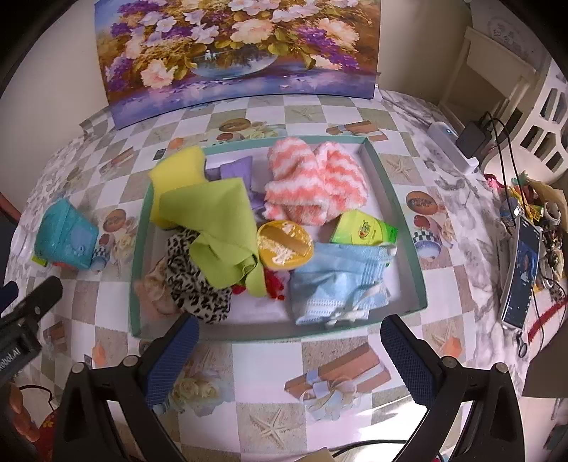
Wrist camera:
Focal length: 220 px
Query: Quick check: how far is the surface at (343, 214) from the surface at (371, 272), in centimeters? Tell me briefly.
Result: About 7 cm.
Query: The surface at (348, 117) is further than the surface at (371, 272) by how much, in centimeters? Tell me briefly.
Result: 14 cm behind.
Query: Measure the straight-line distance from the surface at (221, 228) to the surface at (431, 133). Use centimeters. Tell me briefly.
Result: Around 41 cm, point to point.
